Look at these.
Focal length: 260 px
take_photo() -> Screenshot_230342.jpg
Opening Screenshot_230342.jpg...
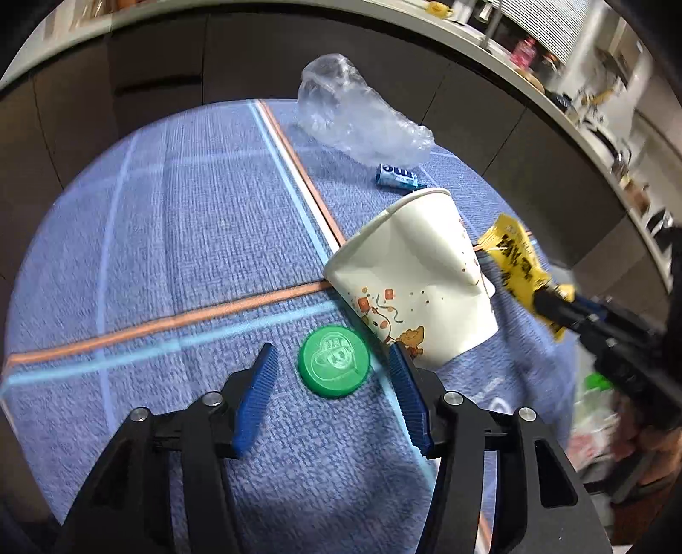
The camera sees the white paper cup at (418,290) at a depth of 12.3 cm.
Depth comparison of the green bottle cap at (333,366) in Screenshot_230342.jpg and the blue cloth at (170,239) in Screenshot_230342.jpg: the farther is the blue cloth.
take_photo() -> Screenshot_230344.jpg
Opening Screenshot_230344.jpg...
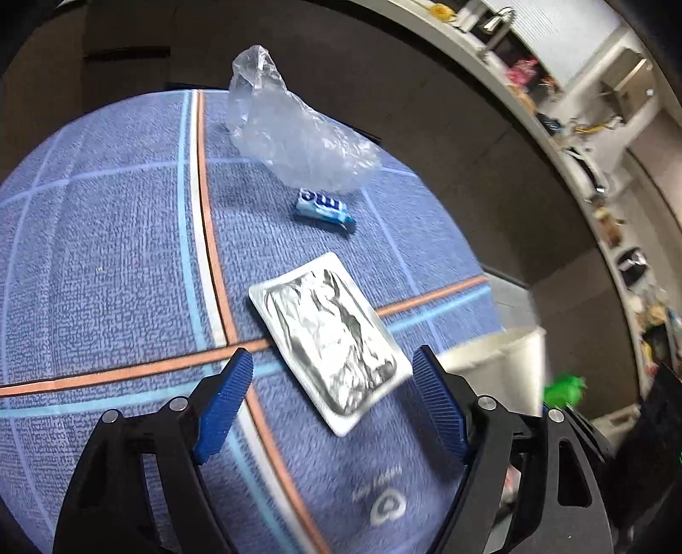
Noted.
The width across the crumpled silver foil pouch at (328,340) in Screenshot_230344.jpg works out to 9.8 cm.
